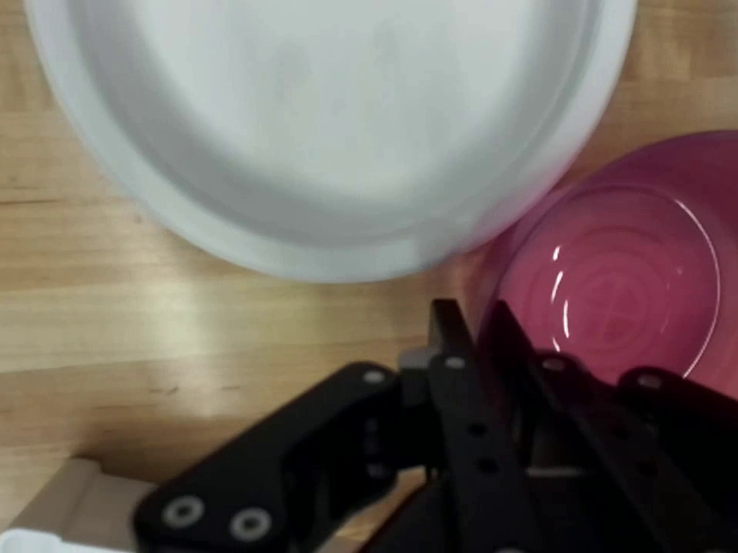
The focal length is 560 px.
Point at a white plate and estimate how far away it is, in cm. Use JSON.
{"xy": [334, 133], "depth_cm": 16.8}
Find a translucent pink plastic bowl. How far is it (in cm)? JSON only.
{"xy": [679, 266], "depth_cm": 19.8}
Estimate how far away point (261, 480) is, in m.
0.089
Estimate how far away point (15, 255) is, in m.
0.171
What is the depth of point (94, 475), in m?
0.183
